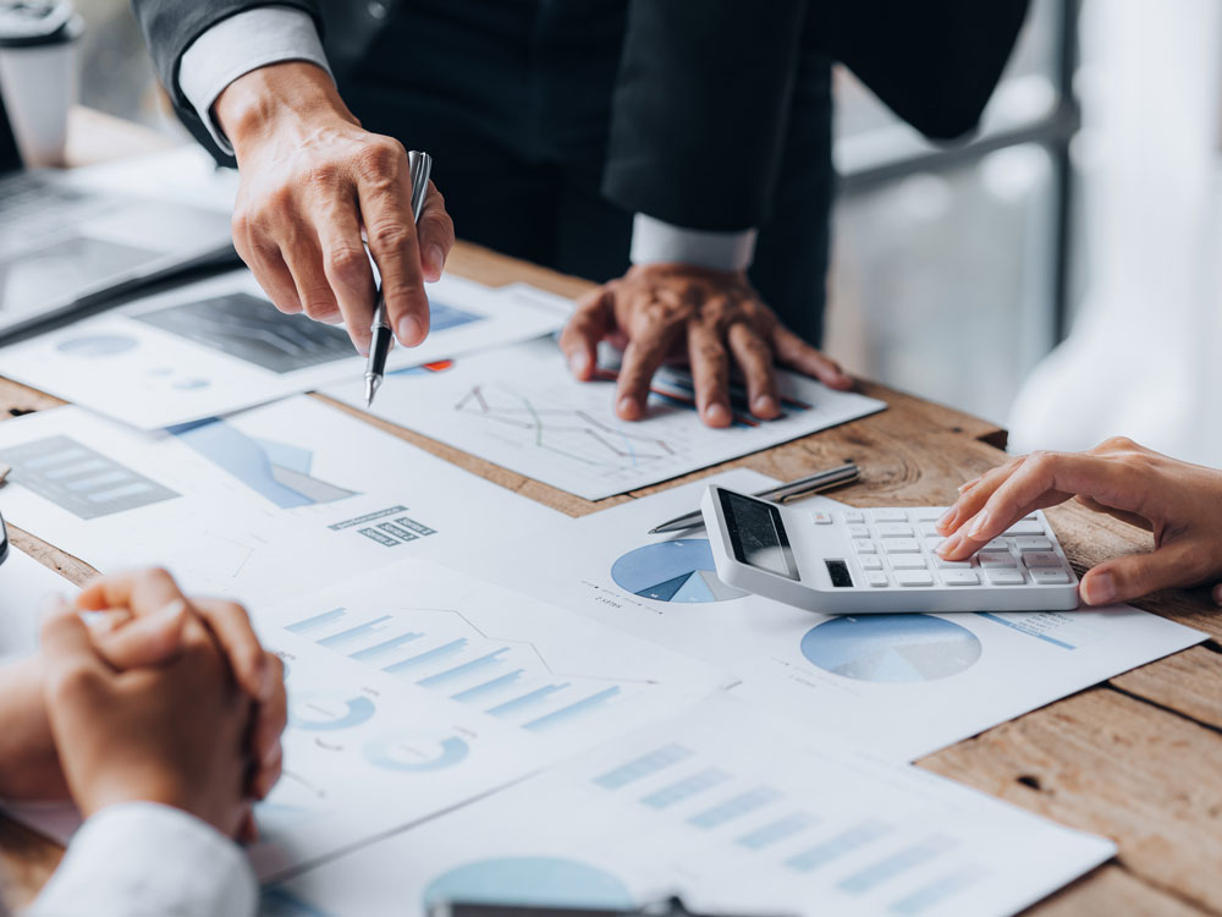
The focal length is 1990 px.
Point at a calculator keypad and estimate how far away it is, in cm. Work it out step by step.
Pixel: (920, 542)
Endpoints: (813, 520), (1067, 566)
Apparent size = √((1067 - 813)² + (566 - 520)²) = 258 px
Actual size ≈ 11.0 cm
Depth = focal length · actual size / apparent size = 1990 · 11.0 / 258 = 84.8 cm
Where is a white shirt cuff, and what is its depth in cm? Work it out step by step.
Pixel: (689, 246)
Endpoints: (632, 239), (754, 253)
Apparent size = √((754 - 632)² + (253 - 239)²) = 123 px
Actual size ≈ 7.2 cm
Depth = focal length · actual size / apparent size = 1990 · 7.2 / 123 = 116.5 cm
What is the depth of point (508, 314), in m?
1.169
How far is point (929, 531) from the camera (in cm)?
86.1
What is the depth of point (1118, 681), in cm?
77.4
